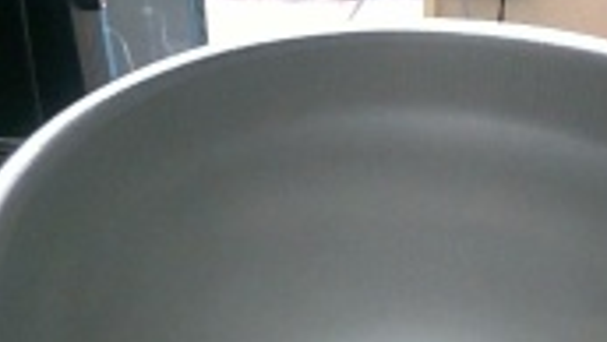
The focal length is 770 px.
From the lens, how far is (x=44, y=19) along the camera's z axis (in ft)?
4.332

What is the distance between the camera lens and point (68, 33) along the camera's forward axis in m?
1.341

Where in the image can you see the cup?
[464,308]

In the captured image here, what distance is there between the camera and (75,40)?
1.345 meters

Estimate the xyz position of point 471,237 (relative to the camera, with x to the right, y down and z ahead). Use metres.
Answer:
(0.033, 0.013, 0.148)

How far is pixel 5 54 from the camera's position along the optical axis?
1.332 meters

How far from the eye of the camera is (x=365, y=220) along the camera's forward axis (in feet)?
0.491

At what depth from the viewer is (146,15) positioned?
174.7 centimetres

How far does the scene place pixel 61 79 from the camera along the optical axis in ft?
4.500

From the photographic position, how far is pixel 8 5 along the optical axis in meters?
1.286
